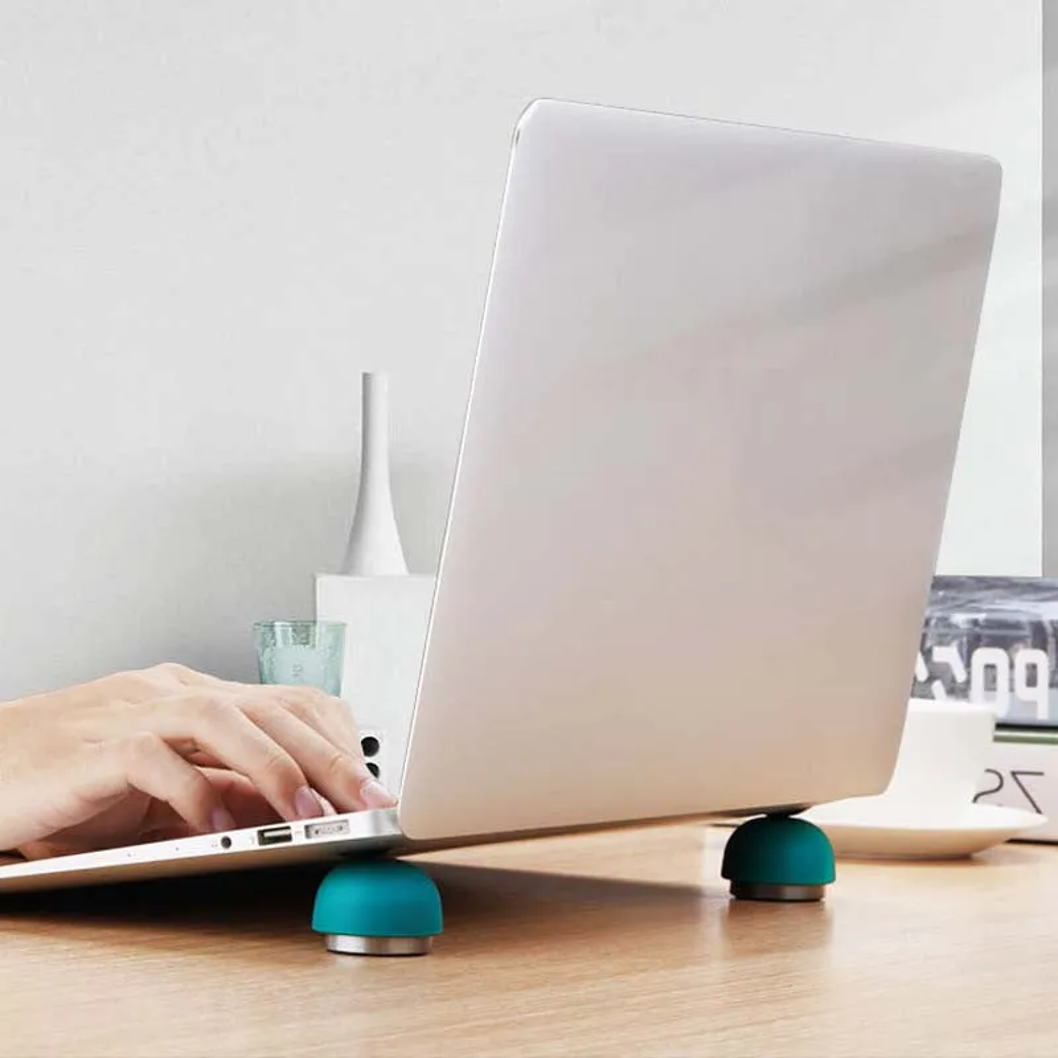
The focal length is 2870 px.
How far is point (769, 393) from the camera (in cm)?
123.8
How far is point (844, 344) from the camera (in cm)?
126.1
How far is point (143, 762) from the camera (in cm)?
127.5
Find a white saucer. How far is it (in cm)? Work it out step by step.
Location: (917, 831)
Edge pixels: (803, 817), (1041, 825)
Apparent size = sqrt((1041 - 803)**2 + (825 - 817)**2) = 238 px
True size ~ 13.1 cm
Depth = focal length * true size / apparent size = 2870 * 13.1 / 238 = 158.0 cm
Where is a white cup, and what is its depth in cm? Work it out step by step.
Location: (940, 758)
Edge pixels: (914, 816), (967, 702)
Apparent size = sqrt((967 - 914)**2 + (816 - 702)**2) = 126 px
True size ~ 7.0 cm
Depth = focal length * true size / apparent size = 2870 * 7.0 / 126 = 159.4 cm
